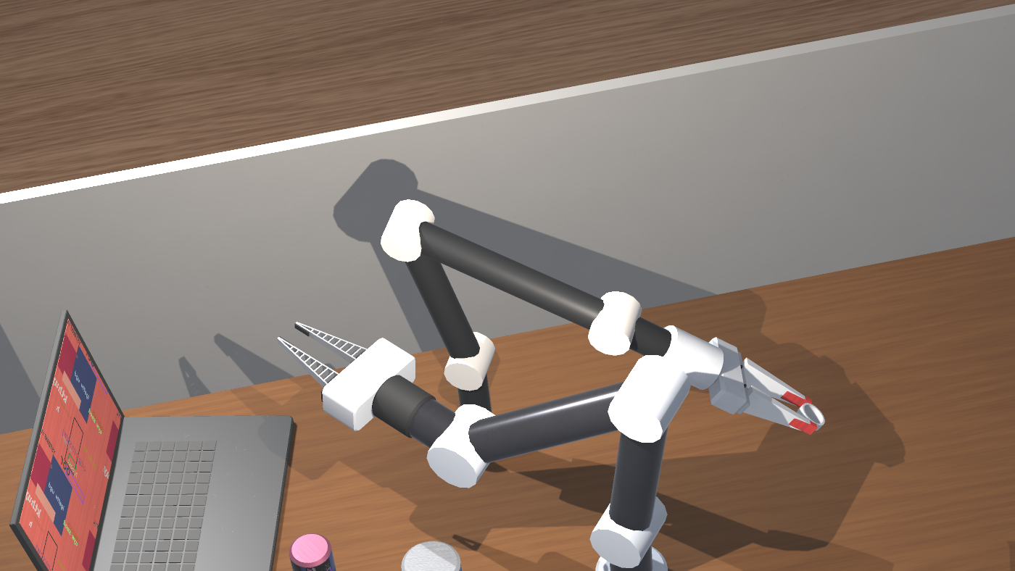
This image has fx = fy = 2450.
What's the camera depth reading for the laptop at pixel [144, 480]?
3.30 m
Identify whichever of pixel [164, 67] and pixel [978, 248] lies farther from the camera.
Pixel [164, 67]
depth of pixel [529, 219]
3.49 m
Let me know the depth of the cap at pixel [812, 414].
3.09 m
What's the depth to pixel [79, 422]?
3.22 m
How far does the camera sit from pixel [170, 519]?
3.25 m
